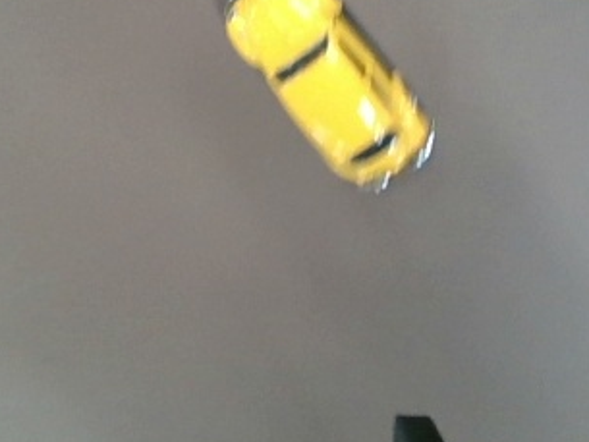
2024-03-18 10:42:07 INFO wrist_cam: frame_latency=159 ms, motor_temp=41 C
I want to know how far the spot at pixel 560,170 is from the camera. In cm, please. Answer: 34.9 cm
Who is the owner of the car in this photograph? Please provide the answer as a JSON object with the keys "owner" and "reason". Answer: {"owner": null, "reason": "Ownership cannot be determined from the photograph."}
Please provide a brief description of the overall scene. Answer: A yellow car with rounded bodywork is near the top of the view on a plain, greyish-brown surface. A small dark shape, probably part of the gripper, enters at the bottom edge. The image is somewhat blurred, and the rest of the surface appears empty.
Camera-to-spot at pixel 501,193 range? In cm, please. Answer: 35.7 cm
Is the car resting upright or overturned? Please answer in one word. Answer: Upright
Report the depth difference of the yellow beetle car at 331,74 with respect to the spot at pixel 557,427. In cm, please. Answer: -10.1 cm
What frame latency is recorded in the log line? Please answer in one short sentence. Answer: The recorded frame latency is 159 ms.
